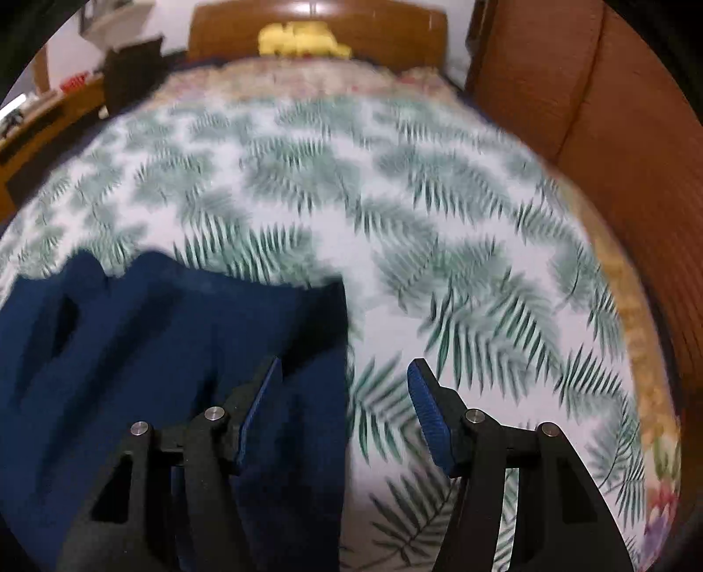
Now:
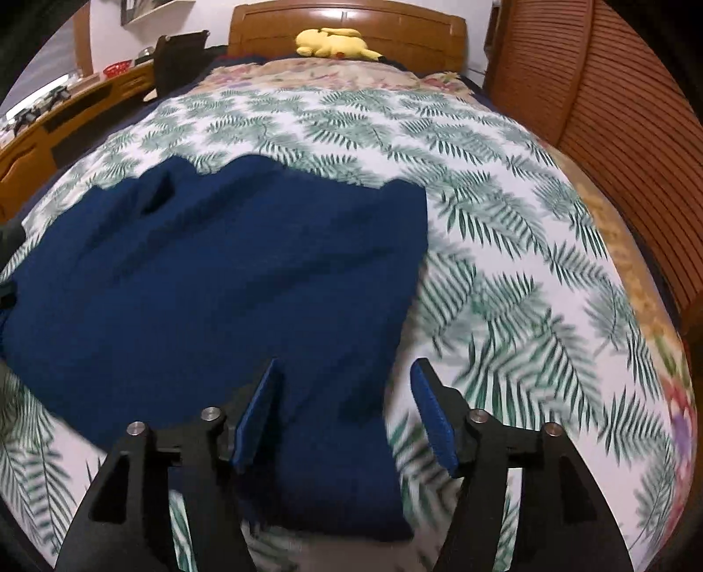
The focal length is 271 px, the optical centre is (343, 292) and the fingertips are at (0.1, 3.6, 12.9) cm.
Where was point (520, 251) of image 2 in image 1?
[528, 383]
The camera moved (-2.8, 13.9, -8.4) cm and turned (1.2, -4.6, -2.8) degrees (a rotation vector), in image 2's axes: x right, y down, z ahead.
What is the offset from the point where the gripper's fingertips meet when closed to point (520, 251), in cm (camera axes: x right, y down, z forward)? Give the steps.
Same point in image 1: (528, 383)
Lens distortion: too large to triangulate
Depth: about 25.5 cm
Right of the camera: about 19.9 cm
Down from the camera: about -4.6 cm
From the fingertips = (right, down, depth) - fingertips = (19.9, -4.6, 25.5) - (0.1, 3.6, 12.9) = (19.8, -8.2, 12.6) cm
Between the fingers? no
